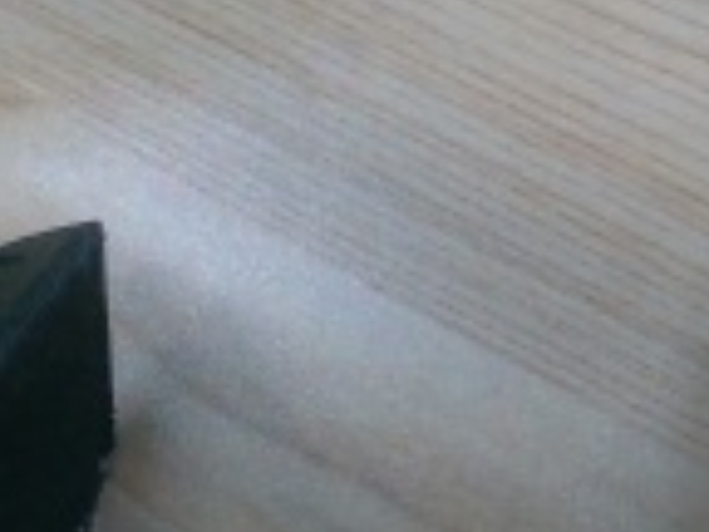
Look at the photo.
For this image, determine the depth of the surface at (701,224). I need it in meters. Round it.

~0.12 m

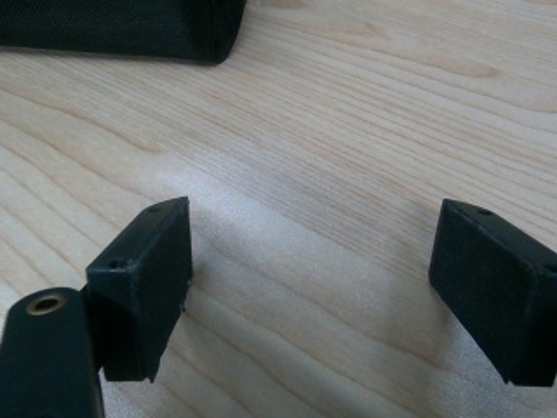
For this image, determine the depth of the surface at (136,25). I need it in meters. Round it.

~0.13 m

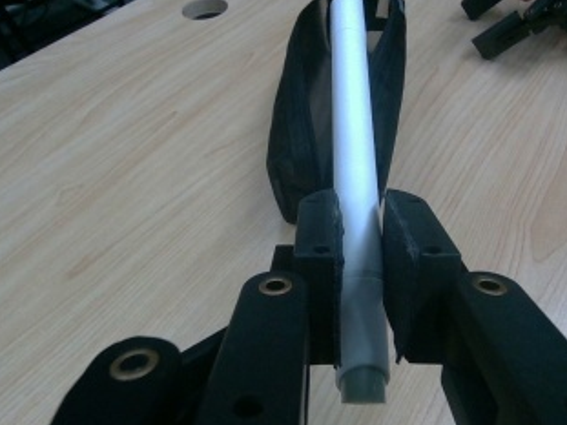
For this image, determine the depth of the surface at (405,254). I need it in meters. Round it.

~0.08 m

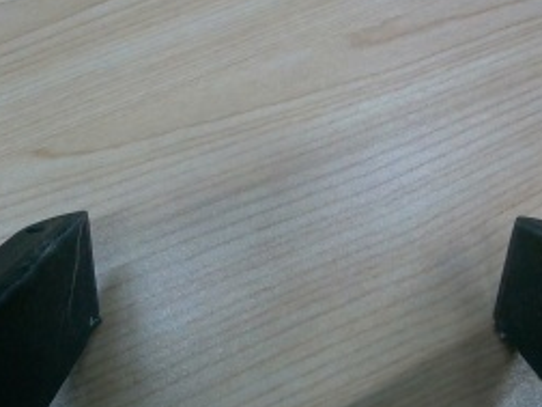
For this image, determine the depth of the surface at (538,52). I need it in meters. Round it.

~0.14 m

